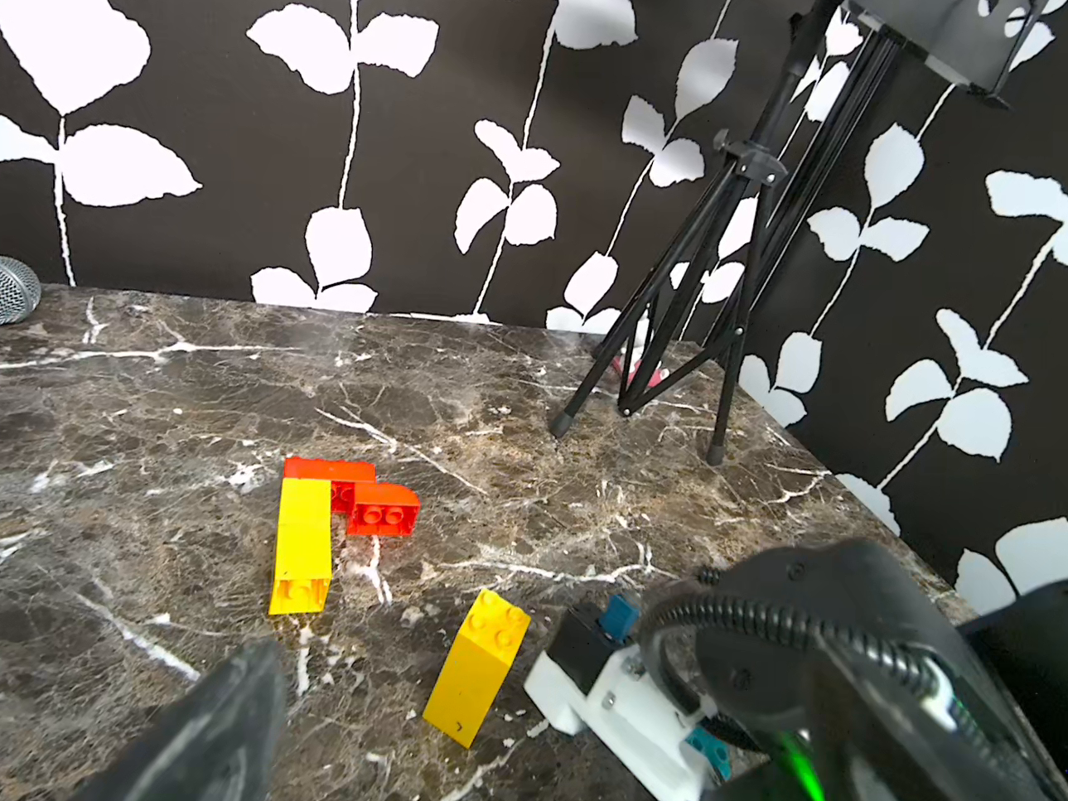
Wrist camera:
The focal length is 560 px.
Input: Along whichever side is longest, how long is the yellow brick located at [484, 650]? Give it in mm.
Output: 82 mm
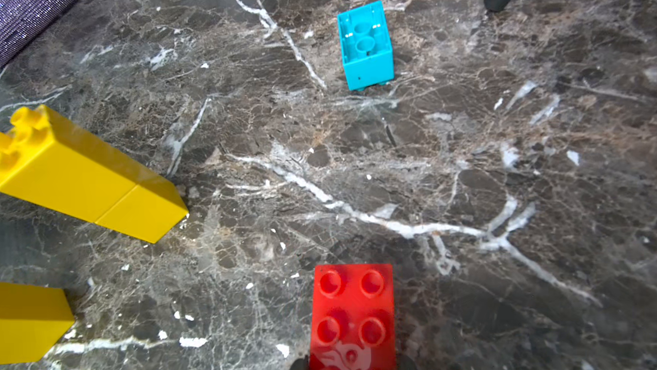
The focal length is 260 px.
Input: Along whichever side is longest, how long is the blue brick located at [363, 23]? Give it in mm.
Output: 52 mm
